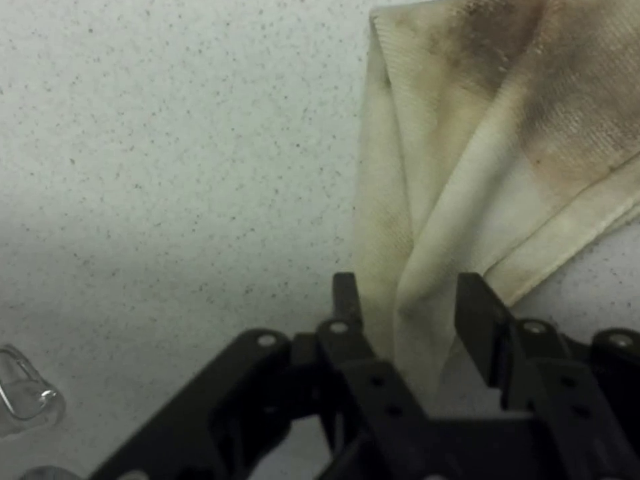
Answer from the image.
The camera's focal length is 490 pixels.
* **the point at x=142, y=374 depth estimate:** 11.9 inches
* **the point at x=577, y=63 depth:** 8.0 inches
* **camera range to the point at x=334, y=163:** 9.6 inches
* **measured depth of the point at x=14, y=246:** 11.6 inches
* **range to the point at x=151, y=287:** 11.2 inches
